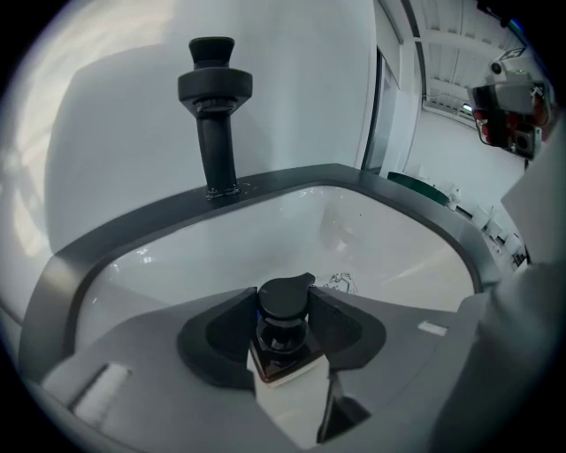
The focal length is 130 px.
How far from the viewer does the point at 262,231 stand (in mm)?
200

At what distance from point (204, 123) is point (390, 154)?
7.079ft

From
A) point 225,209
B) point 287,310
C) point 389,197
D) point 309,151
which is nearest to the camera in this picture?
point 287,310

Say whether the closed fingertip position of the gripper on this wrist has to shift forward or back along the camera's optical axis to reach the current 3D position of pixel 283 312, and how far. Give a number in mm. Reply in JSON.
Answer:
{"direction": "back", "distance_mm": 27}

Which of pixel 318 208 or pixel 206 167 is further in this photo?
pixel 318 208

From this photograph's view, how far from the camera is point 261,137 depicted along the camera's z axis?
0.792ft

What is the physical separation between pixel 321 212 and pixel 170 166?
0.934ft

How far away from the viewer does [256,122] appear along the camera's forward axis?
0.219 m

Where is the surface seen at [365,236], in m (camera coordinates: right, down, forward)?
(0.151, 0.021, 0.223)

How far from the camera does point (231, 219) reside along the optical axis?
0.549 feet

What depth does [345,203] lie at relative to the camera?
9.77 inches

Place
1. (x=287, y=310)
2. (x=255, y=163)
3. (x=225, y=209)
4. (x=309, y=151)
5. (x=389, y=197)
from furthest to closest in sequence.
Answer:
(x=309, y=151) → (x=255, y=163) → (x=389, y=197) → (x=225, y=209) → (x=287, y=310)

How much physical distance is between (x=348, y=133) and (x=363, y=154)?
200mm

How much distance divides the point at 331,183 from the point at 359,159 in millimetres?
443

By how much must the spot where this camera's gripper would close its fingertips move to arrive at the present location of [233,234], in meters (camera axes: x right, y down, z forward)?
(-0.075, -0.041, 0.064)

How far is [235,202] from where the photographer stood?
0.173 m

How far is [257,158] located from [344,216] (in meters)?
0.213

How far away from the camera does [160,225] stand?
0.125 m

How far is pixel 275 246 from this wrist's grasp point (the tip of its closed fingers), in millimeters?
111

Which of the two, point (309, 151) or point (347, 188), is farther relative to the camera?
point (309, 151)

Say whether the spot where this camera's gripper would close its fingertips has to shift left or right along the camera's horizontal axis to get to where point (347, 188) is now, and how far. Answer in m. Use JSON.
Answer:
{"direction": "right", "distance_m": 0.122}

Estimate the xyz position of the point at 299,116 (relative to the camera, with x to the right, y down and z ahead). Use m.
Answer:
(0.037, -0.258, 0.263)

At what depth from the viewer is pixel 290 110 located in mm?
243

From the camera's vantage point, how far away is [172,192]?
0.622ft

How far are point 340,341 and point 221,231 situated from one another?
6.44 inches

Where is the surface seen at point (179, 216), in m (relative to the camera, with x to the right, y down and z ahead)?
(-0.130, -0.011, 0.141)

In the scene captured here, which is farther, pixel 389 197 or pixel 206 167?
pixel 389 197
